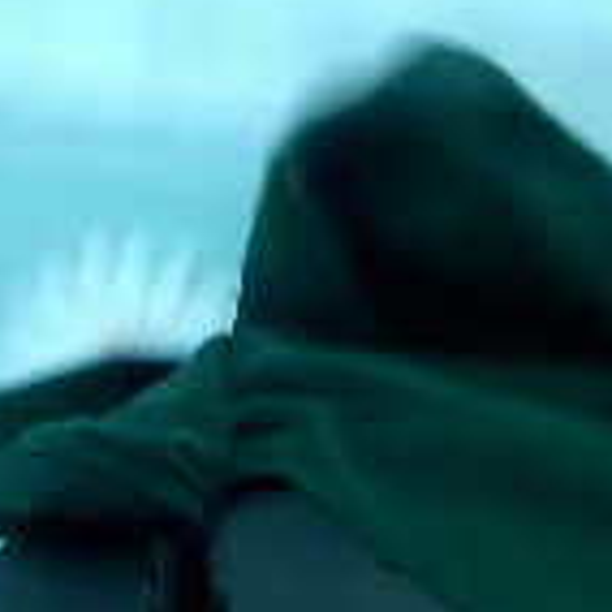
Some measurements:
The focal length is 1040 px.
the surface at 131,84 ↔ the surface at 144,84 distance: 6 millimetres
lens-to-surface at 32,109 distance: 427 millimetres
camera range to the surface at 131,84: 447 millimetres
